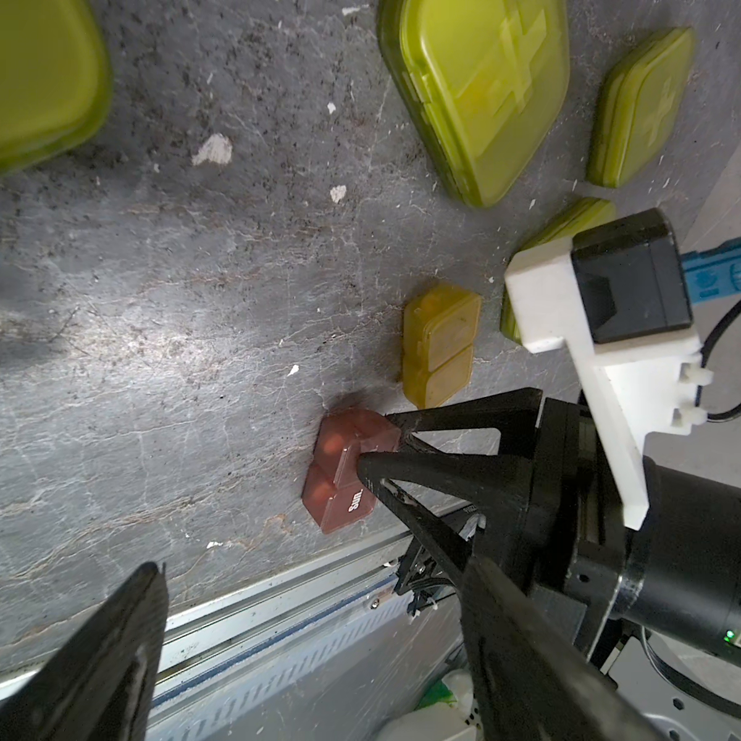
**Question:** How far is the small yellow pillbox @ <437, 347> laterally from where the fingertips are (centimeters)?
**Answer:** 6.1 cm to the right

**Question:** Would the gripper still be short of the small yellow pillbox @ <437, 347> after advancing 20 cm in the direction it points?
**Answer:** No

